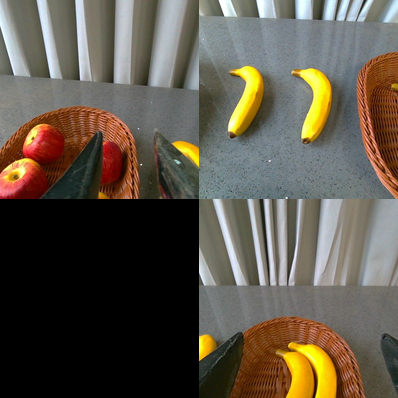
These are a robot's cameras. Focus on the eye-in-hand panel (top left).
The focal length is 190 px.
the wicker basket near 128,169 relative to the jaws, all three axes please
Answer in centimetres.
2.1 centimetres to the right, 17.3 centimetres down, 11.7 centimetres forward
Distance from the jaw tips to the banana near 196,158 along the approach axis? Answer in centimetres.
17.2 centimetres
Is the banana near 196,158 on the left or right of the gripper as seen in the photo?
right
Vertical offset of the banana near 196,158 w.r.t. gripper axis, gripper frame. Answer in centimetres.
21.0 centimetres down
